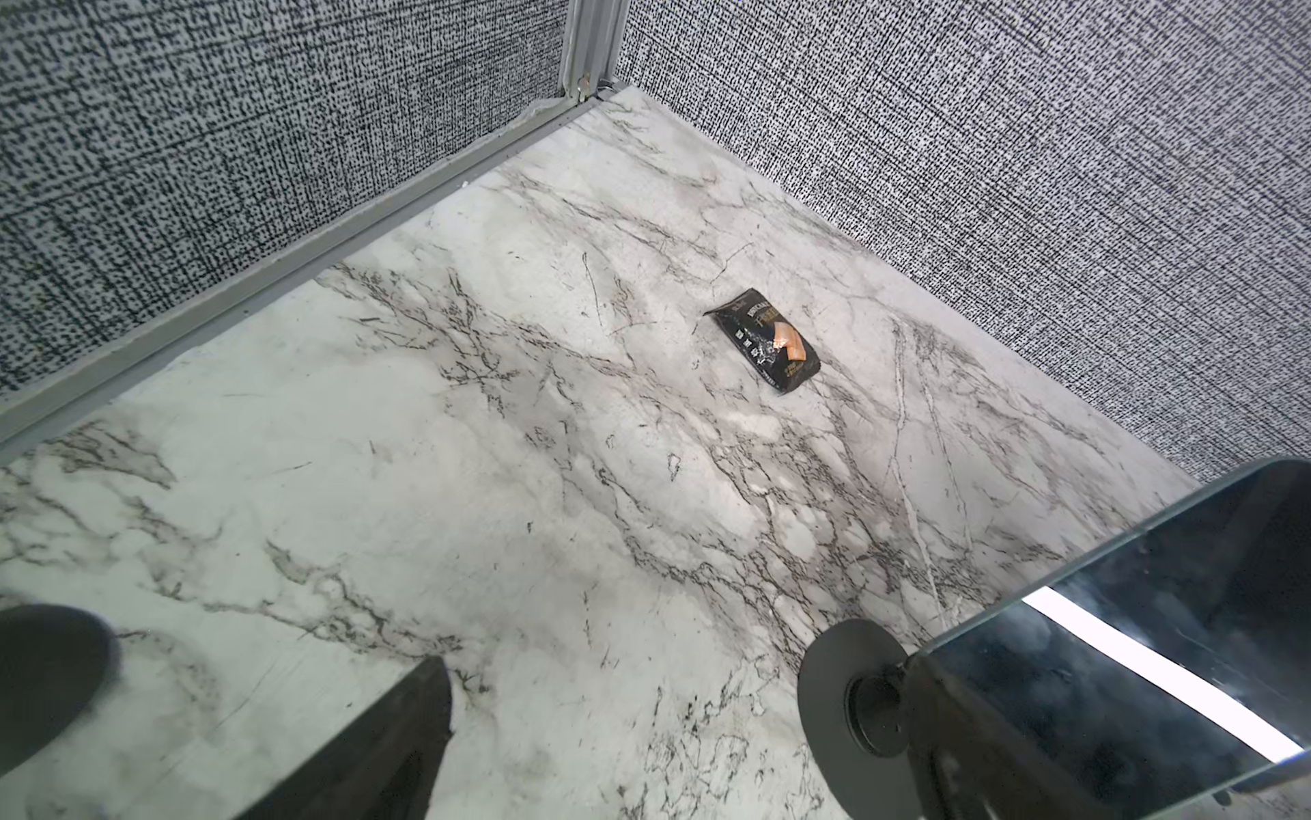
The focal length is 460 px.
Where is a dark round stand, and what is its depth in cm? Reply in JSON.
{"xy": [849, 681], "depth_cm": 23.0}
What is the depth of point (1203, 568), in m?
0.153
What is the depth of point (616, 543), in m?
0.222
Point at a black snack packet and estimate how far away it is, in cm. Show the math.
Position in the image: (776, 348)
Edges: (732, 300), (804, 380)
Size in the image = sqrt((804 - 732)**2 + (380 - 300)**2) = 108 px
Actual size ~ 7.0 cm
Distance = focal length * actual size / size in the image = 460 * 7.0 / 108 = 29.8 cm
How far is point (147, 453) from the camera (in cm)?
17.4
